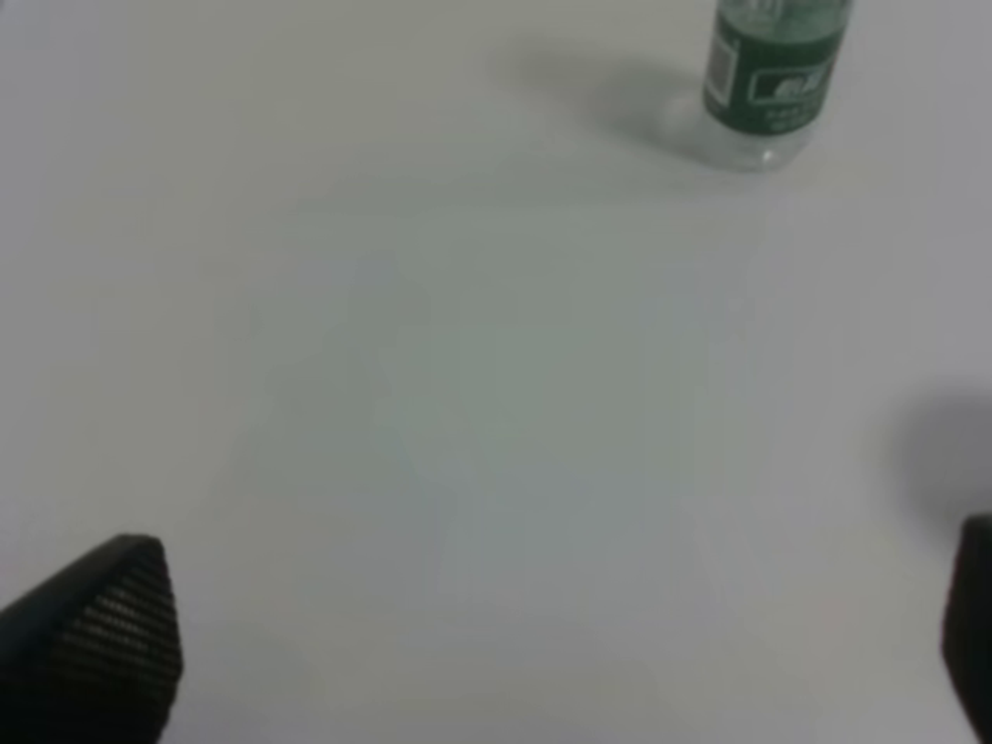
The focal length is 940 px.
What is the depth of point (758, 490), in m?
0.36
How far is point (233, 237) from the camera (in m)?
0.45
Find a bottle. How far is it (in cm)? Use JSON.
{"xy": [777, 47], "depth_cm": 39.1}
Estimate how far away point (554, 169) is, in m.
0.47
